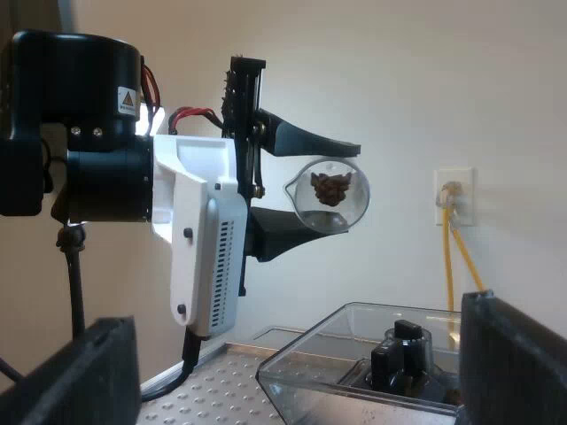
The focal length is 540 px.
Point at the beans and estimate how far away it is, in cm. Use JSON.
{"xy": [330, 189], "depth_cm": 39.2}
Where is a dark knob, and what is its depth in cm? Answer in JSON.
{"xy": [399, 350], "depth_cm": 37.1}
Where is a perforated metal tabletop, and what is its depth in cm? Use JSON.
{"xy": [213, 390], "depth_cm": 45.9}
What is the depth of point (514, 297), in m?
1.070
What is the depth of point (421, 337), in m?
0.392
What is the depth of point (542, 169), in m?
1.041
